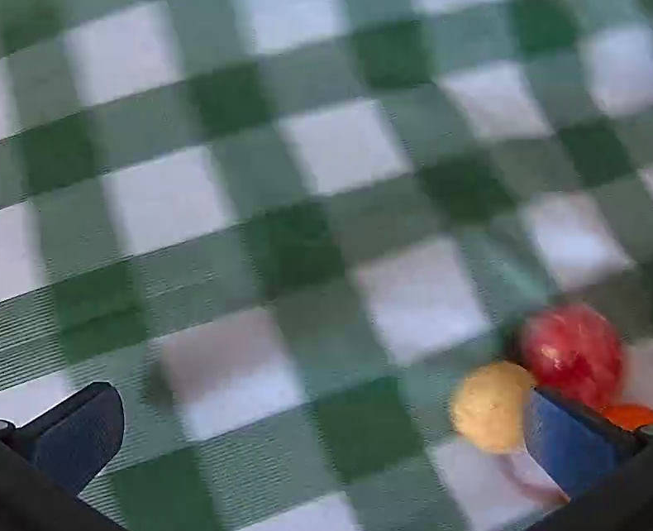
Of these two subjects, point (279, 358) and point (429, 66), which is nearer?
point (279, 358)

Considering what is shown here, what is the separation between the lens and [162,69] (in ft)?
0.651

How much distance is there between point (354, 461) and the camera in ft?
0.533

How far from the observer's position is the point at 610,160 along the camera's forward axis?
208 millimetres

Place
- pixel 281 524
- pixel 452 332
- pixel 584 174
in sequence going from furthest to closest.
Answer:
pixel 584 174
pixel 452 332
pixel 281 524

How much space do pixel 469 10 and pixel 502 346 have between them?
0.118 metres

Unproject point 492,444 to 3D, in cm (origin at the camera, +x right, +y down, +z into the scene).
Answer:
(4.5, 4.9, 15.7)

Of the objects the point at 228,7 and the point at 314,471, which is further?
the point at 228,7

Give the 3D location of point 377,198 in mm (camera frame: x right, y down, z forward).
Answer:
(16, -21, 191)

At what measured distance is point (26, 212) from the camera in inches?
6.93

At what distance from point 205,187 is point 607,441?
13.6cm

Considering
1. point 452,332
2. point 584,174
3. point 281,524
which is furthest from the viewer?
point 584,174

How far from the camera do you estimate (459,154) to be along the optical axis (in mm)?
200

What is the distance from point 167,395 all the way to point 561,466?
104 millimetres

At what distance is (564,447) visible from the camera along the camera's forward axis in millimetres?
113

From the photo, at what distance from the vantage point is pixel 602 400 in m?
0.156

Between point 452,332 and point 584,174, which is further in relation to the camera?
point 584,174

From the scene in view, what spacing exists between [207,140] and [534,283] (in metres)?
0.113

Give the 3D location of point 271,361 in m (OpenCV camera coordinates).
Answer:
(-0.015, 0.027, 0.170)

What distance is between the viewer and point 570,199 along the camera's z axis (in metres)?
0.198

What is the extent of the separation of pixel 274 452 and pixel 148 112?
0.116 meters

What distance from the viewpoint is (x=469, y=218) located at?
19.1 centimetres
